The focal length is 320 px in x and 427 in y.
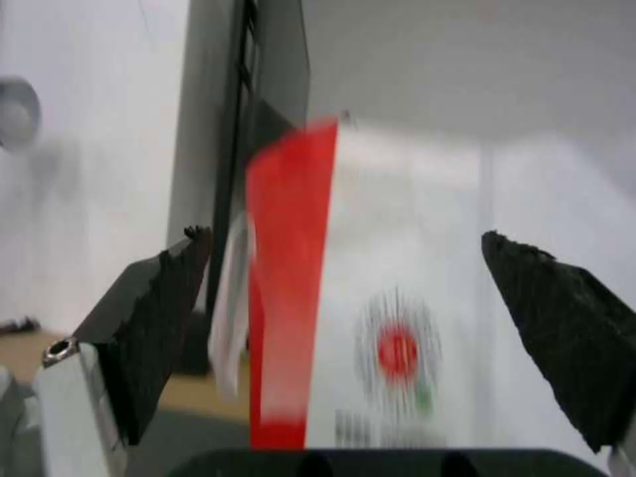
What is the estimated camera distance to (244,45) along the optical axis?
3.087 feet

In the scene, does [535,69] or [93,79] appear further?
[535,69]

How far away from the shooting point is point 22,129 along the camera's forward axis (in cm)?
74.0

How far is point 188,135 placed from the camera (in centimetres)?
91.2

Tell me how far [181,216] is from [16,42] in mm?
559

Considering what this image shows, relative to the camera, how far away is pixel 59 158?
0.872 metres

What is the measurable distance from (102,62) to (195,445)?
79.9cm

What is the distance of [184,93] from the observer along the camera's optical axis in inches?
34.39

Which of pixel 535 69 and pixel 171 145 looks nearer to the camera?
pixel 171 145

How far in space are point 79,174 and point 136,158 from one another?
0.541 feet

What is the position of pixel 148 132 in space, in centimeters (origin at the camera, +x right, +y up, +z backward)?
(-45.1, 21.1, -85.3)

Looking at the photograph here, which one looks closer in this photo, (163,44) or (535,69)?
(163,44)

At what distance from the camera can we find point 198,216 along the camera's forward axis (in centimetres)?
101.5

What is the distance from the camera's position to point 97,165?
86.3 cm

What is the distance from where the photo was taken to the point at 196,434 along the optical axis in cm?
52.3

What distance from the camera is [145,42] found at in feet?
2.791

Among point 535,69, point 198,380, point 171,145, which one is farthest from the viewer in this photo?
point 535,69

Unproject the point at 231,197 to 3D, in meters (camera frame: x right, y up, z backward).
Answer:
(-0.259, 0.093, -0.961)

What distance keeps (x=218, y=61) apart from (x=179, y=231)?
447 millimetres

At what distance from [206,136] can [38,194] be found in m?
0.460

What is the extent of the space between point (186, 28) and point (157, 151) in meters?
0.256

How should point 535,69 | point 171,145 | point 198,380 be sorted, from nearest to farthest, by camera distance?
point 198,380 → point 171,145 → point 535,69

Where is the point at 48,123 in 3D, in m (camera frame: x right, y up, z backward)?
(-0.736, 0.236, -0.874)
